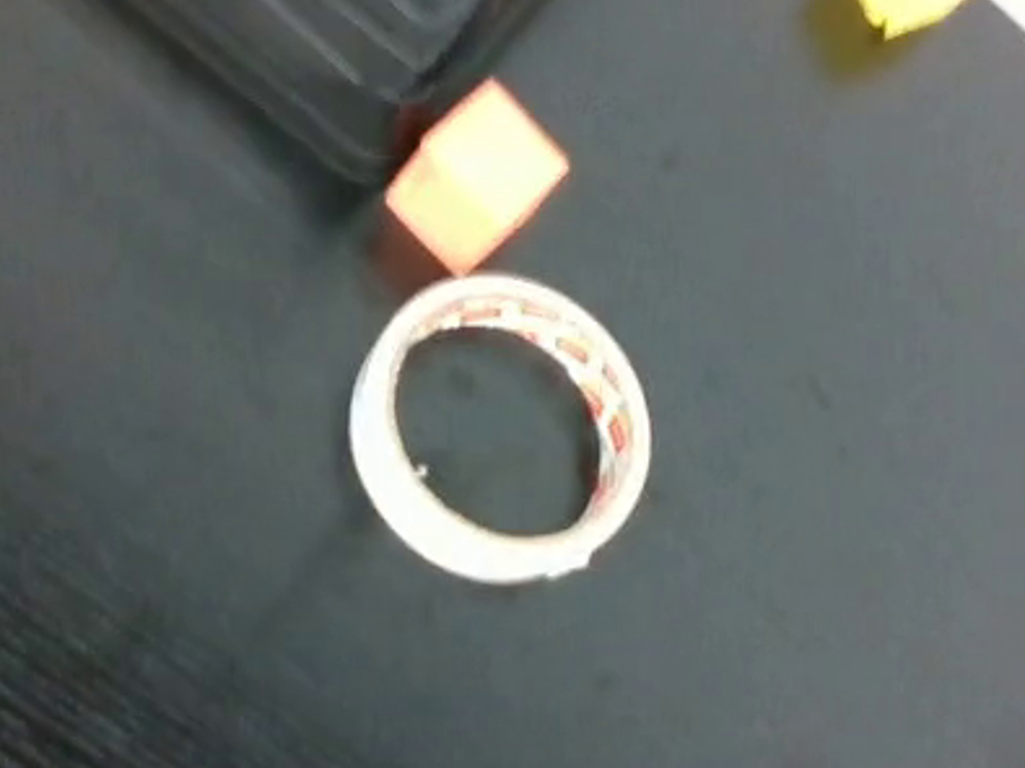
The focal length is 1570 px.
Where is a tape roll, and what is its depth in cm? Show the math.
Pixel: (507, 304)
Edges: (379, 341), (622, 523)
Size in the image = sqrt((622 - 379)^2 + (523 - 341)^2) = 304 px
Actual size ≈ 9.4 cm
Depth = focal length * actual size / size in the image = 1570 * 9.4 / 304 = 48.5 cm
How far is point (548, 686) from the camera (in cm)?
48.2
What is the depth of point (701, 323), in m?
0.55
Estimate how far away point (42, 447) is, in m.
0.44
